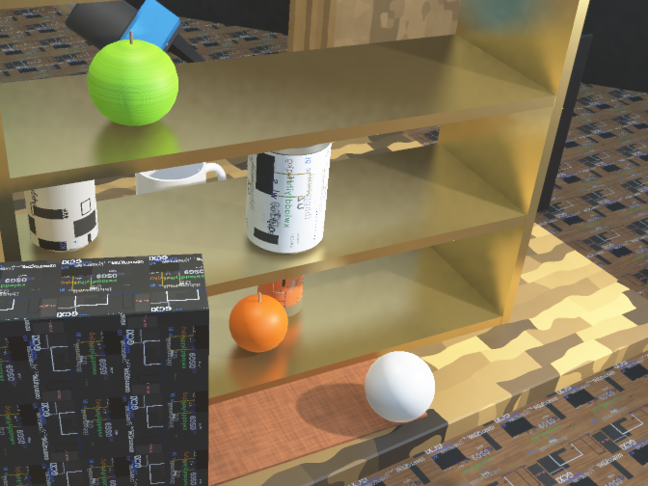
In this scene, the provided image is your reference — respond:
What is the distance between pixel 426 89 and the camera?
80.5 cm

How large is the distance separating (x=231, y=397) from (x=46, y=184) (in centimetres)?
30.5

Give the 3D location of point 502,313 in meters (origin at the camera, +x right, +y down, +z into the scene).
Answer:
(0.200, 0.079, 0.961)

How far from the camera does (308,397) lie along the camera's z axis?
0.843 metres

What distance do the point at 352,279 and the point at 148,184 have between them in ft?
0.842

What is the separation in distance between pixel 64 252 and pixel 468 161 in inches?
17.81

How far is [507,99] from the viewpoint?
2.619ft

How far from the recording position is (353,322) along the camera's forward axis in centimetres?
93.3

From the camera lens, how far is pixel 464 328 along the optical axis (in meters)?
0.943

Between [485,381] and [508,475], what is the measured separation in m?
0.901

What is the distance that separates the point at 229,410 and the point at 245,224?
0.179 meters

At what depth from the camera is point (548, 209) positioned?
102.71 inches

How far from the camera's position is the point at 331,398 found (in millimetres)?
844

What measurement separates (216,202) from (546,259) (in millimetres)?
455

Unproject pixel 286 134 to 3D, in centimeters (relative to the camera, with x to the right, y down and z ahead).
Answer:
(-3.0, -8.9, 70.2)

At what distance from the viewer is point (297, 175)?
0.745 metres

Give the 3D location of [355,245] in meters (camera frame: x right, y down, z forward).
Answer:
(0.030, 0.002, 0.816)

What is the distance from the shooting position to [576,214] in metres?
2.597
